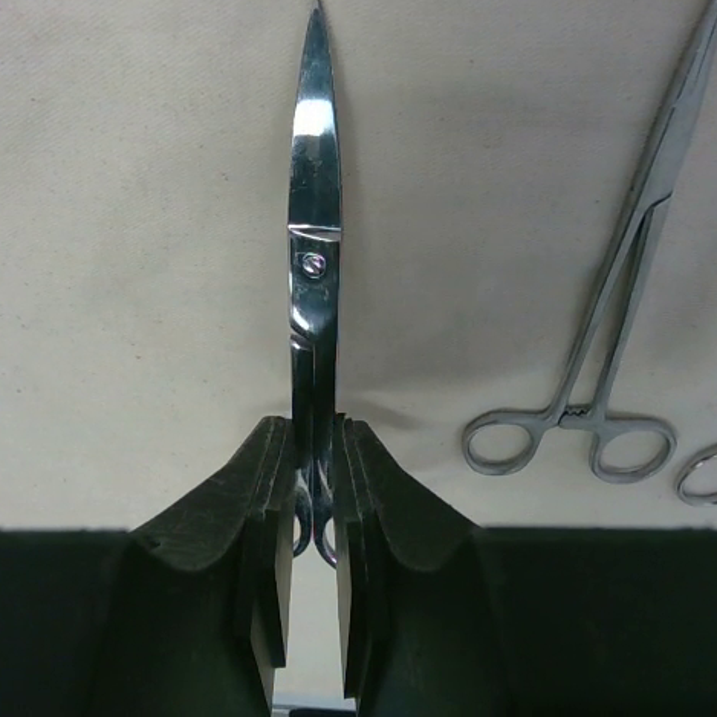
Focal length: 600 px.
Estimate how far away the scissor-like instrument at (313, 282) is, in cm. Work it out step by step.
Actual span ≈ 1.0 cm
Edges: (289, 282), (338, 282)
Apparent span = 338 - 289 = 49 px
Depth = focal length × actual span / apparent span = 600 × 1.0 / 49 = 12.2 cm
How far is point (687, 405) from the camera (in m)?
0.156
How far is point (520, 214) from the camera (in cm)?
12.3
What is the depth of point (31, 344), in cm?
15.5
